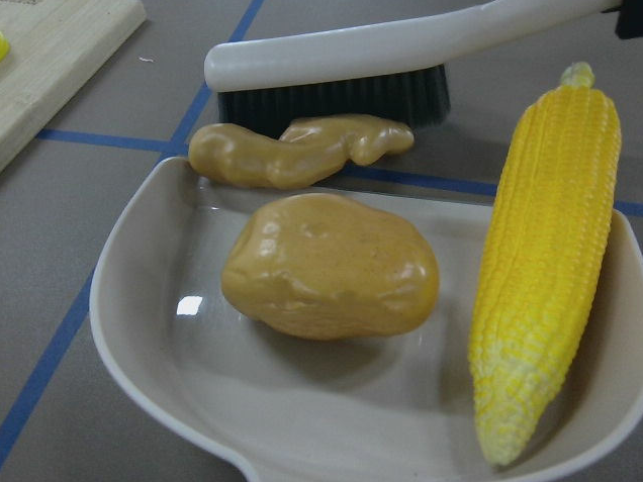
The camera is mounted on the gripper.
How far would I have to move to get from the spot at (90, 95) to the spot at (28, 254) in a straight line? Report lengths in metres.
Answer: Approximately 0.142 m.
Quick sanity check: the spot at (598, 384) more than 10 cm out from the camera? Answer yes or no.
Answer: Yes.
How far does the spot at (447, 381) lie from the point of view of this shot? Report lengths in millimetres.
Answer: Approximately 204 mm.
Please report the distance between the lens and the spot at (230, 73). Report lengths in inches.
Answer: Approximately 9.9 in.
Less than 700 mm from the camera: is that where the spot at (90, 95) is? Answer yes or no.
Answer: Yes.
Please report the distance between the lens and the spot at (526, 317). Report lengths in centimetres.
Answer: Approximately 17.6 cm.
